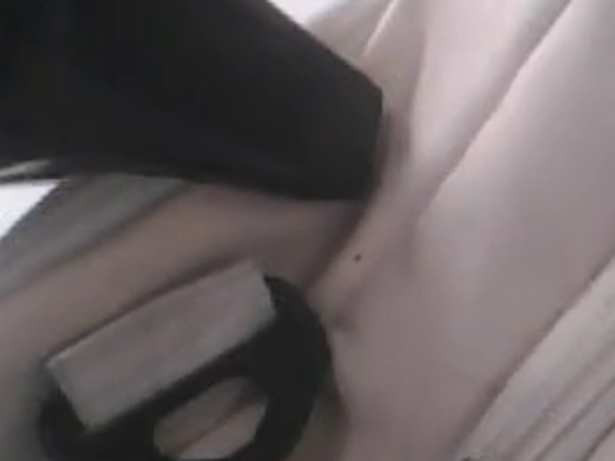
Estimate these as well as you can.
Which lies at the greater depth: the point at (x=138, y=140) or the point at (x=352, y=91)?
the point at (x=352, y=91)
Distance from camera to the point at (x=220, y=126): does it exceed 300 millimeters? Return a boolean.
false
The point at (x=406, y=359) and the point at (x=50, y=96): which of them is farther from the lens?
the point at (x=406, y=359)
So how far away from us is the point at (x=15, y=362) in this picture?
166 millimeters
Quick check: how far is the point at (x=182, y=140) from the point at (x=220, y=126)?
7 millimeters
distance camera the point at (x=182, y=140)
169 millimeters
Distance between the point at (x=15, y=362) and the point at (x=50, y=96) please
40 millimeters
